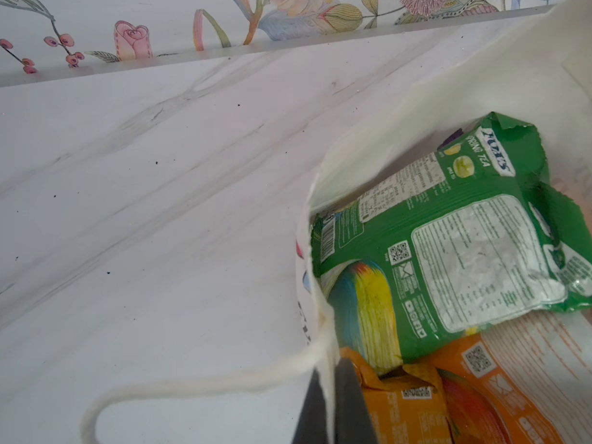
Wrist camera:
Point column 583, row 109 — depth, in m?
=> 0.16
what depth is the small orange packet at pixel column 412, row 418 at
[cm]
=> 15
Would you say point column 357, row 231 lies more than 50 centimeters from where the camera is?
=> no
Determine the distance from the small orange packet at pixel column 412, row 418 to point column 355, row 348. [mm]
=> 41
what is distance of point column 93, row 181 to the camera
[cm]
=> 40
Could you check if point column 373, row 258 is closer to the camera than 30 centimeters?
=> yes
